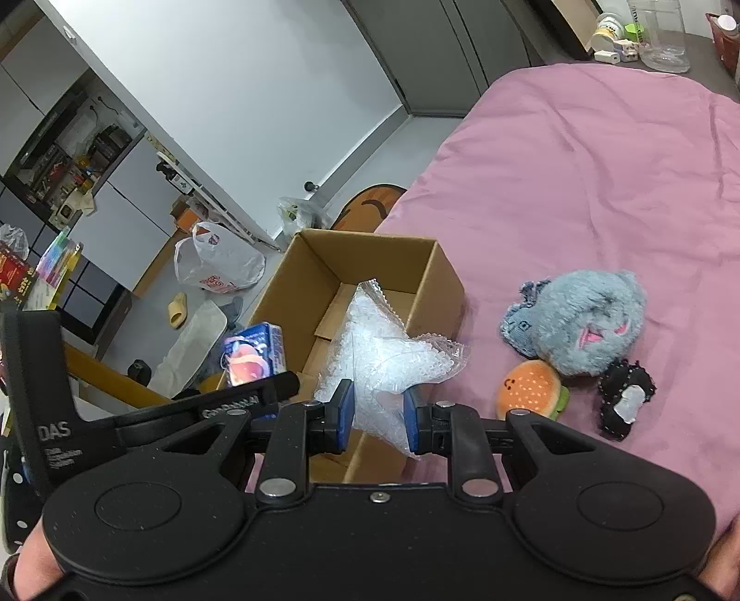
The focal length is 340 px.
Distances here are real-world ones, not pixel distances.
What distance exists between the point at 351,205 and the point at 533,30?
0.940m

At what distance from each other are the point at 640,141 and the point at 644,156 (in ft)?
0.096

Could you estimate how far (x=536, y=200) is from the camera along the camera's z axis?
0.337 meters

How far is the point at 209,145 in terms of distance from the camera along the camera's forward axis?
0.989m

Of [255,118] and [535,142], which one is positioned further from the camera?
[255,118]

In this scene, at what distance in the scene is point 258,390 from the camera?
0.582 feet

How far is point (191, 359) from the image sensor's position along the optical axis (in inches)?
49.71

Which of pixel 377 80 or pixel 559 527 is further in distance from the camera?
pixel 377 80

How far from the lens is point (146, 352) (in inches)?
62.08

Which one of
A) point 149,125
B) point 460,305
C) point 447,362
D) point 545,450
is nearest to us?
point 545,450

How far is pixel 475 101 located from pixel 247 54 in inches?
35.66

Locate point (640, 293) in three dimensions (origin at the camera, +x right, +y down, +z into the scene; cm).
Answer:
(18.3, -0.8, 19.3)

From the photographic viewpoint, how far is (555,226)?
0.310 meters

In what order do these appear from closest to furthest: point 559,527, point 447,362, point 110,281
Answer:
point 559,527 → point 447,362 → point 110,281

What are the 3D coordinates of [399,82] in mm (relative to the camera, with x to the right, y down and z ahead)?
(86, -1024, 1351)

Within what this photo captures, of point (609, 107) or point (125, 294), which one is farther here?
point (125, 294)

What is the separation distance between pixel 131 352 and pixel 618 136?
2.342 meters

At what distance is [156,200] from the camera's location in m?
1.833

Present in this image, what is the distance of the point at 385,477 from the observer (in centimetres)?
22.9

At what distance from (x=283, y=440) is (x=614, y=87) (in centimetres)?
58.0

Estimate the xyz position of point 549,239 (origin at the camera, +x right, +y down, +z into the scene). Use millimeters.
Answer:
(167, -64, 308)

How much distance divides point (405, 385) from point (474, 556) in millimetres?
91

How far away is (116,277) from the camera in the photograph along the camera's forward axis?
181.7 centimetres
